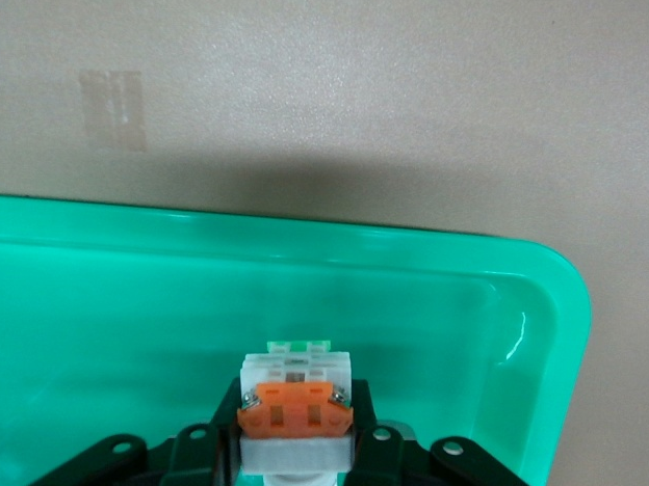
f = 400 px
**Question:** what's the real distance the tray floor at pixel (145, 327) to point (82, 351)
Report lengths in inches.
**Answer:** About 1.2 in.

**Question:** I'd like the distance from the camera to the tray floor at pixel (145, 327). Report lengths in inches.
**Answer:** The tray floor at pixel (145, 327) sits about 6.9 in away.

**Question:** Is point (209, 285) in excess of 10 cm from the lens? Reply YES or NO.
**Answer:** YES

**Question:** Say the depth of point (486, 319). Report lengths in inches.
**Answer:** It's 7.2 in away.

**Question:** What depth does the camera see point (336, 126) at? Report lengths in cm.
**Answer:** 15.8 cm.

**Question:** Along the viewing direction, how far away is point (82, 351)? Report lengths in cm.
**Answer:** Roughly 17.5 cm from the viewpoint.

